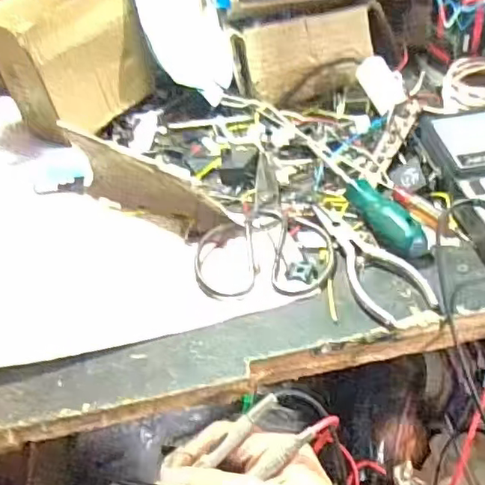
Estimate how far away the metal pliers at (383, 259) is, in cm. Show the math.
Opposite edges: (312, 209), (438, 308)
True span parallel to the image plane: about 12.6 cm
Span in the image = sqrt((438 - 312)^2 + (308 - 209)^2) = 160 px
Focal length: about 610 px
Depth = focal length * true span / span in the image = 610 * 12.6 / 160 = 48.0 cm
